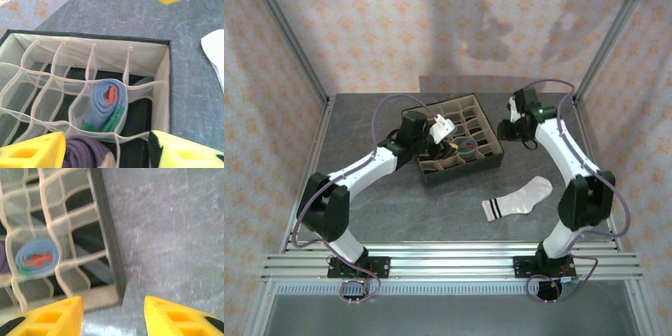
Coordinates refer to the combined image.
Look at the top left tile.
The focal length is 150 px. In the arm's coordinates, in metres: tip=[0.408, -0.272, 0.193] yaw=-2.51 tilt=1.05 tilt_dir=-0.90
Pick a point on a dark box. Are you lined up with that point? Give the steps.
Dark box: pixel (97, 36)
Going straight down, the gripper lands at: (112, 161)
Offset right in the picture ≈ -0.019 m
Offset up in the picture ≈ 0.199 m
Picture right, in the arm's axes = (cos(yaw), sin(yaw)) = (cos(-2.51), sin(-2.51)) = (-0.807, -0.590)
Picture up, in the arm's axes = (-sin(yaw), cos(yaw)) = (0.590, -0.807)
Move = offset right · picture right + offset up · picture up = -0.019 · (-0.807, -0.590) + 0.199 · (0.590, -0.807) = (0.133, -0.149) m
Goal = tip + move = (0.408, -0.272) + (0.133, -0.149) = (0.541, -0.421) m
Length of the move = √(0.133² + (-0.149)²) = 0.200 m
Lined up (within 0.02 m)? 0.200 ≥ 0.02, so no
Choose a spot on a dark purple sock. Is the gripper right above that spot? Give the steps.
Dark purple sock: pixel (84, 155)
Going straight down, the gripper lands at: (112, 161)
Offset right in the picture ≈ -0.033 m
Offset up in the picture ≈ 0.004 m
Picture right, in the arm's axes = (cos(yaw), sin(yaw)) = (cos(-2.51), sin(-2.51)) = (-0.807, -0.590)
Picture up, in the arm's axes = (-sin(yaw), cos(yaw)) = (0.590, -0.807)
Move = offset right · picture right + offset up · picture up = -0.033 · (-0.807, -0.590) + 0.004 · (0.590, -0.807) = (0.029, 0.016) m
Goal = tip + move = (0.408, -0.272) + (0.029, 0.016) = (0.437, -0.256) m
Length of the move = √(0.029² + 0.016²) = 0.033 m
Lined up (within 0.02 m)? 0.033 ≥ 0.02, so no
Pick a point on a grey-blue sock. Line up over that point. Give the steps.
Grey-blue sock: pixel (108, 104)
Going straight down, the gripper lands at: (112, 161)
Offset right in the picture ≈ -0.002 m
Offset up in the picture ≈ 0.066 m
Picture right, in the arm's axes = (cos(yaw), sin(yaw)) = (cos(-2.51), sin(-2.51)) = (-0.807, -0.590)
Picture up, in the arm's axes = (-sin(yaw), cos(yaw)) = (0.590, -0.807)
Move = offset right · picture right + offset up · picture up = -0.002 · (-0.807, -0.590) + 0.066 · (0.590, -0.807) = (0.041, -0.052) m
Goal = tip + move = (0.408, -0.272) + (0.041, -0.052) = (0.449, -0.324) m
Length of the move = √(0.041² + (-0.052)²) = 0.066 m
Lined up to begin with (within 0.02 m)? 0.066 ≥ 0.02, so no
